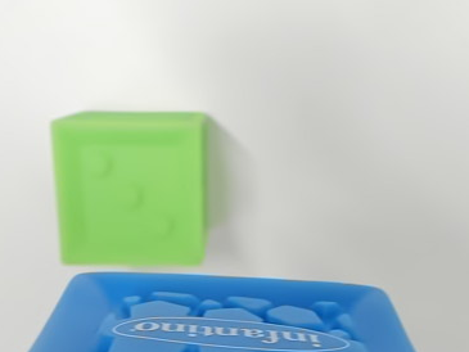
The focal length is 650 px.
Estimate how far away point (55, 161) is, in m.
0.235
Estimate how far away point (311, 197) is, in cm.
29.0
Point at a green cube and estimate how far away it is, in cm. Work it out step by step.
Position in the image: (130, 170)
Endpoints: (57, 188), (204, 188)
Size in the image = 204 − 57 = 147 px
Physical size ≈ 5.4 cm
Depth = focal length × physical size / size in the image = 650 × 5.4 / 147 = 23.9 cm
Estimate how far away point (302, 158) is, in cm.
28.5
